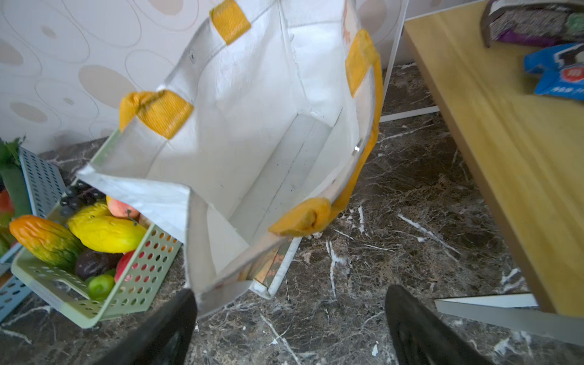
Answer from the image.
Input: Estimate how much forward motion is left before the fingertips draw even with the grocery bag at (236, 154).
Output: 9.7 inches or so.
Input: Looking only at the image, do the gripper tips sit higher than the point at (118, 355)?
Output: Yes.
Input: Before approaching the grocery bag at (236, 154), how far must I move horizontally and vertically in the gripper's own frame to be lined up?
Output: Move 3.3 inches to the left and 0.9 inches down.
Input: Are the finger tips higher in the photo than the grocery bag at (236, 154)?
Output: No.
